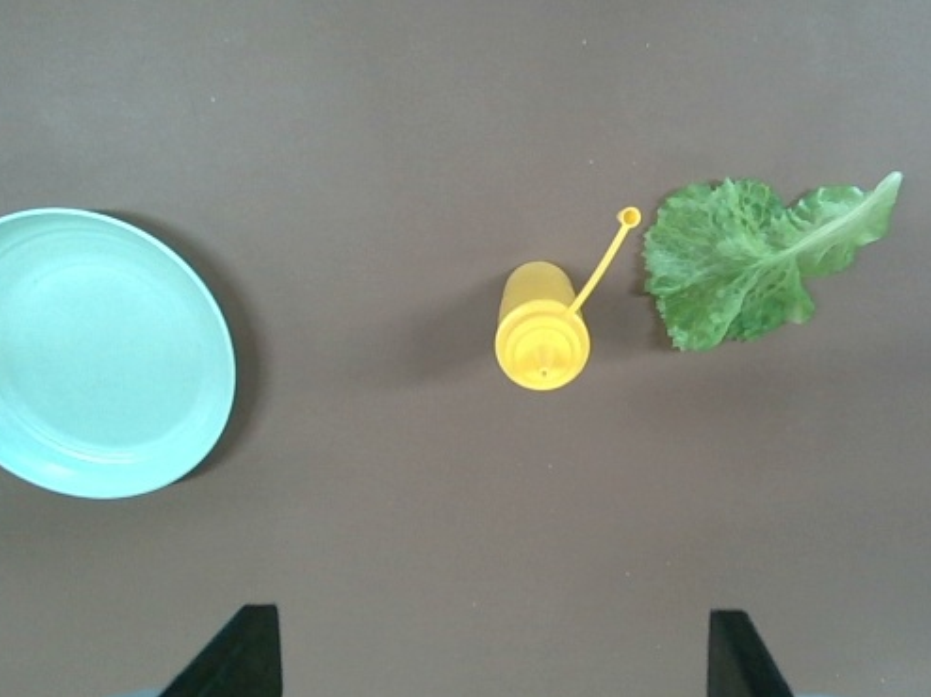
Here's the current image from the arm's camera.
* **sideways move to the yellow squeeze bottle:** Right by 0.9 centimeters
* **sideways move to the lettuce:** Right by 13.3 centimeters
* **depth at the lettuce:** 47.9 centimeters
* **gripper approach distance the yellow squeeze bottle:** 20.2 centimeters
